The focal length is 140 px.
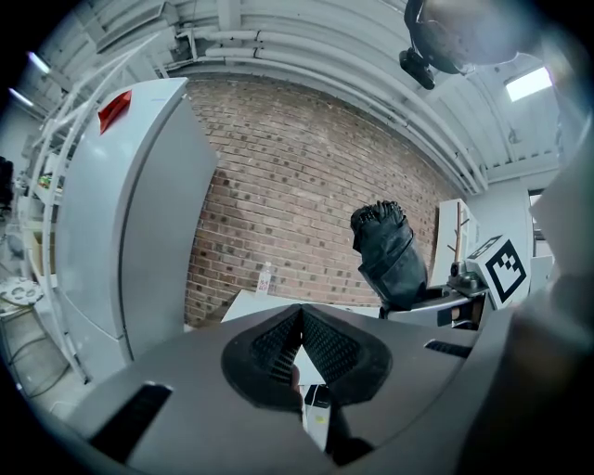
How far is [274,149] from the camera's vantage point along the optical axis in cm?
86.5

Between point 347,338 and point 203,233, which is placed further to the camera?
point 203,233

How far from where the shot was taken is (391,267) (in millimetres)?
153

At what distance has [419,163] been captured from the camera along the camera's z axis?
1184 millimetres

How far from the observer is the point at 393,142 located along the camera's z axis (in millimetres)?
1101

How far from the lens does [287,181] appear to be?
880 mm

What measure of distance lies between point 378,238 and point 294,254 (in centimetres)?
74.1

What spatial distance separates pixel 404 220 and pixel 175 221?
75.4cm

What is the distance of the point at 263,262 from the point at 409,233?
0.80 m

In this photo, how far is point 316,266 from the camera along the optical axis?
0.91 meters

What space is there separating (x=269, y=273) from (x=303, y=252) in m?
0.26

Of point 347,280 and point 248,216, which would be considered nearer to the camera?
point 248,216

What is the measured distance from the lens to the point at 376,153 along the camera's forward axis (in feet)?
3.41

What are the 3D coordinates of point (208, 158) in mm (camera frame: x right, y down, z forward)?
(-469, -406, 605)

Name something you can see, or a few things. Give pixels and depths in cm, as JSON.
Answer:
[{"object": "umbrella", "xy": [389, 255], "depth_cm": 15.3}]

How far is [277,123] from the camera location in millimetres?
871

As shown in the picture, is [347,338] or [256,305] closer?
[347,338]

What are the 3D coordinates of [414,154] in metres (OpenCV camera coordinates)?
(1.306, -0.913, 1.171)
